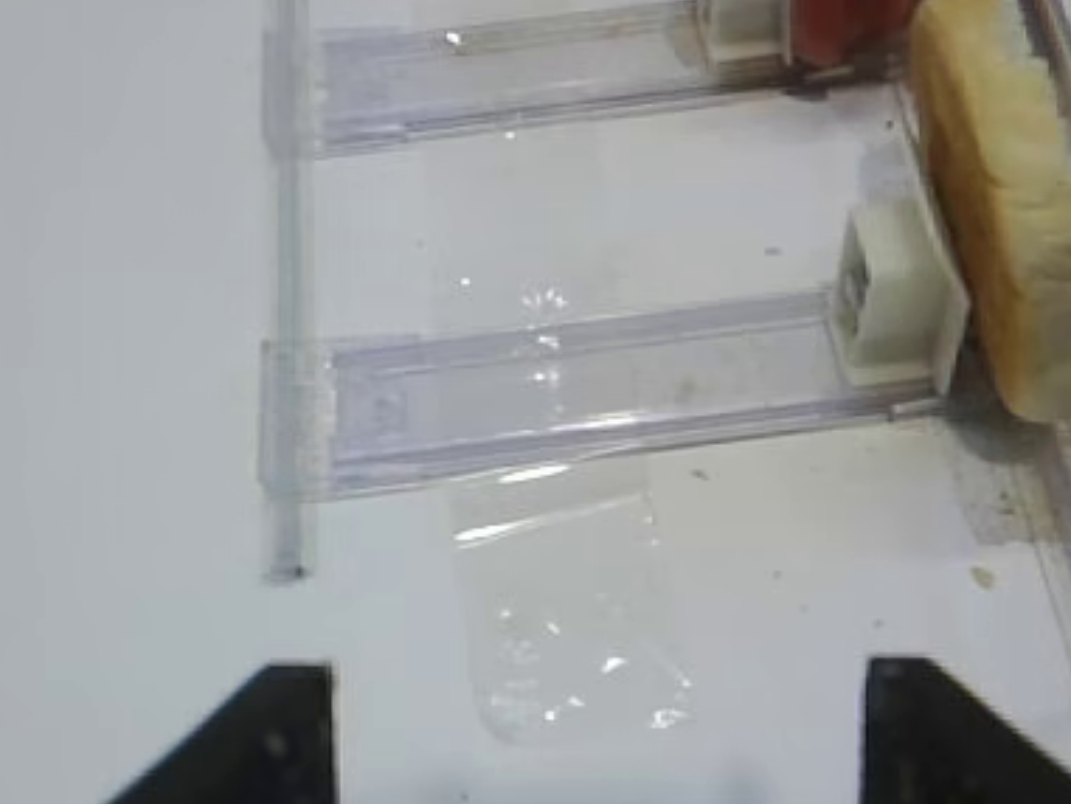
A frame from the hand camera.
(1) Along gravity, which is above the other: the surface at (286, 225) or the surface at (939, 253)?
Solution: surface at (939, 253)
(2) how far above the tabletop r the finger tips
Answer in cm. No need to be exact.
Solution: 15
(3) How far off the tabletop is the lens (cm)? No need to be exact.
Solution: 27
